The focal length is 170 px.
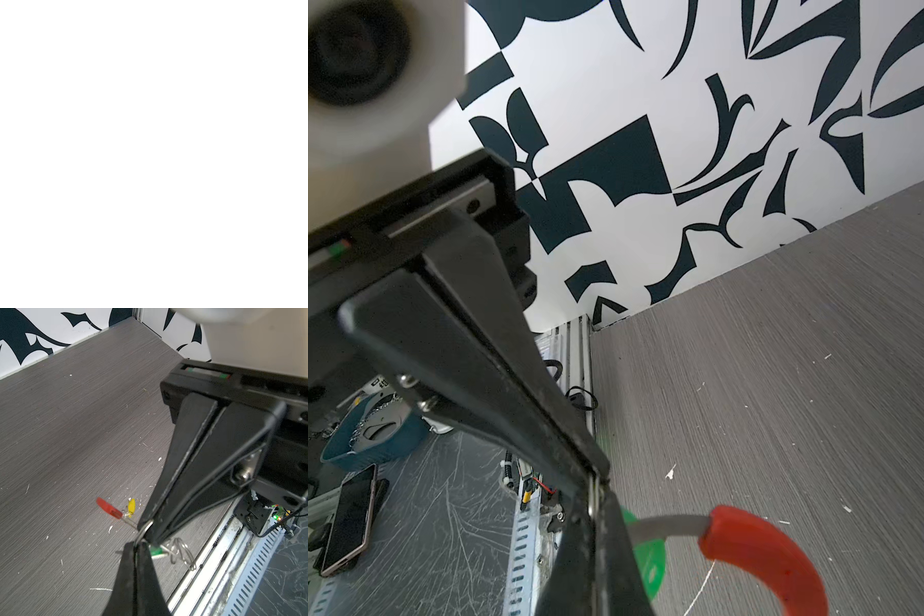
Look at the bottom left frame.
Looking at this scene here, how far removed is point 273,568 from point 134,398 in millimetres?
548

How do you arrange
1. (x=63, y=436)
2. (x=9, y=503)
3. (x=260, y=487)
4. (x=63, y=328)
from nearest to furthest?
(x=260, y=487) < (x=9, y=503) < (x=63, y=436) < (x=63, y=328)

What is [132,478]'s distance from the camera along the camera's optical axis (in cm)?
44.7

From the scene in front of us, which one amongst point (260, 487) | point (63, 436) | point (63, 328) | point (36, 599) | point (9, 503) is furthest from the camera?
point (63, 328)

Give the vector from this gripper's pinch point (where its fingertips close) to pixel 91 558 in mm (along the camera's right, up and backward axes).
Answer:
(-122, -144, -264)

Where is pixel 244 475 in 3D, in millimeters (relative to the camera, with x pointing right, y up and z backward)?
(54, -7, -113)

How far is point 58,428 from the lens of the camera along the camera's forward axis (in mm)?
450

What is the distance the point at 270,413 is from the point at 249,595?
45.7cm

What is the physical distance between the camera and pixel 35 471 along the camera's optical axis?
0.394 metres

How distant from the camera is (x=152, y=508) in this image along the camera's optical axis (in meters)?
0.094

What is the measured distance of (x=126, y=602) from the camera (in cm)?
6.1

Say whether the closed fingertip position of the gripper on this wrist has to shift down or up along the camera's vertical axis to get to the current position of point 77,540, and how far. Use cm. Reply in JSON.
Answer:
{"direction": "down", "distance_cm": 11.3}

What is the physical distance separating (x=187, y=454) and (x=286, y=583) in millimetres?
506

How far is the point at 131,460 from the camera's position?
1.523ft

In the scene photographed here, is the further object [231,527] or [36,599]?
[231,527]

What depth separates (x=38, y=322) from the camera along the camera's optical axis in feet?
1.581

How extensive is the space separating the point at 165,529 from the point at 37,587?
1.236ft

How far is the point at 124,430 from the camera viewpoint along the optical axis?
19.46 inches

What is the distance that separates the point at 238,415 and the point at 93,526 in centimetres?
37.8

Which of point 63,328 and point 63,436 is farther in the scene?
point 63,328

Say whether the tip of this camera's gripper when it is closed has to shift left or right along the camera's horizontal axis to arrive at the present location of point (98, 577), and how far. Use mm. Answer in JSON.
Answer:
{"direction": "left", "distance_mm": 104}

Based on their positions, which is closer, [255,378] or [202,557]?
[255,378]

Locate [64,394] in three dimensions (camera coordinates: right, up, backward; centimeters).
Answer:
(-27.7, 19.4, -49.7)

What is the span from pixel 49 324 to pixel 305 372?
2.291 ft

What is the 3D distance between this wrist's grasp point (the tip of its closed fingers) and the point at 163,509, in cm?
2.9

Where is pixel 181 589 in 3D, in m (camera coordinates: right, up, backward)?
(0.055, -0.249, -0.380)

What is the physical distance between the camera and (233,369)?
0.105m
